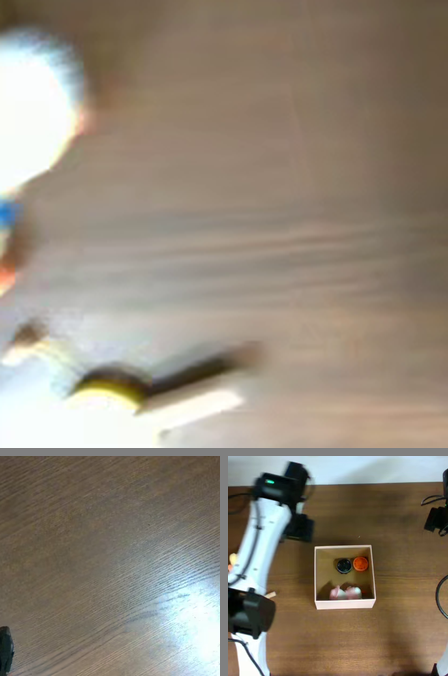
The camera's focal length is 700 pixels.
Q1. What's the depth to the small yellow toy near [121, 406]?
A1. 339 millimetres

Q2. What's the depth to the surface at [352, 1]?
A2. 259 millimetres

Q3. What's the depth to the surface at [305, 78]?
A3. 274 millimetres

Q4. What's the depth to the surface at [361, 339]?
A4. 308 millimetres

